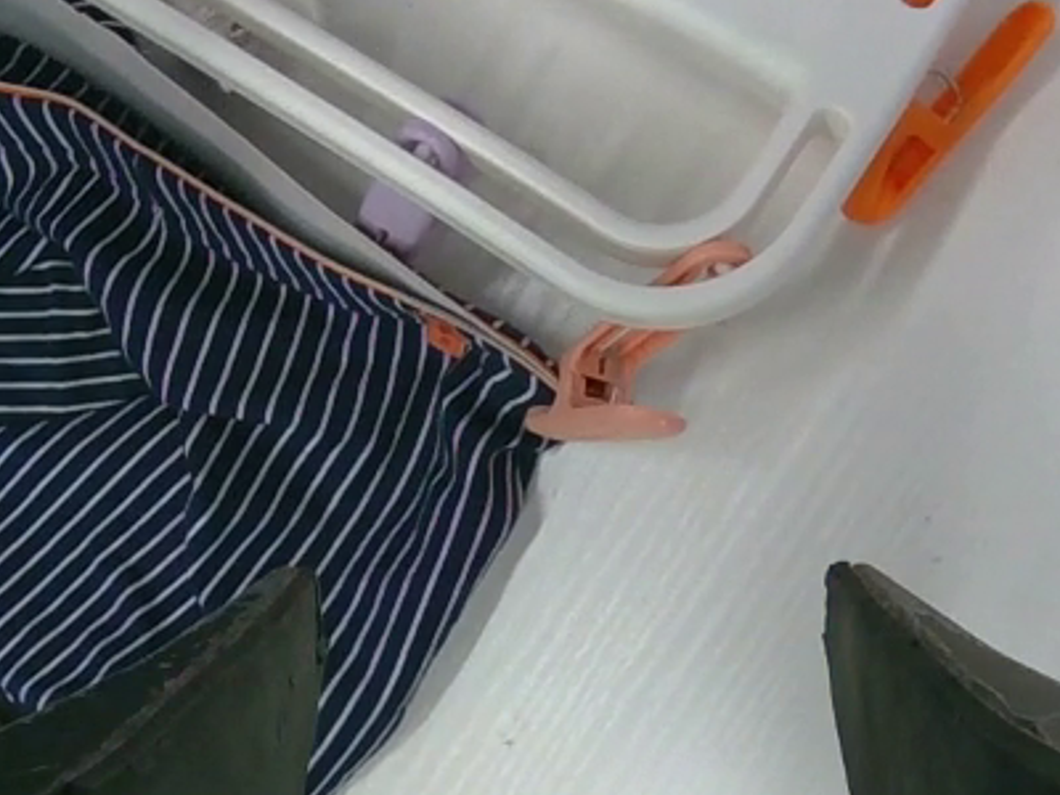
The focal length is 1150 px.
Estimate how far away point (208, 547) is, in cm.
29.7
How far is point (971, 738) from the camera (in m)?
0.09
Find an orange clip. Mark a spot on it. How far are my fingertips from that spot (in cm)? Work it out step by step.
Where the fingertips would meet: at (570, 586), depth ≈ 15.0 cm
Orange clip: at (936, 123), depth ≈ 25.1 cm
Forward = object depth - fingertip depth = 25.1 - 15.0 = 10.1 cm
Right of the fingertips ≈ 7.9 cm
Down from the fingertips ≈ -9.0 cm
Total distance = sqrt(forward^2 + right^2 + down^2) = sqrt(10.1^2 + 7.9^2 + (-9.0)^2) = 15.7 cm
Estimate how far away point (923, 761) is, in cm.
10.5
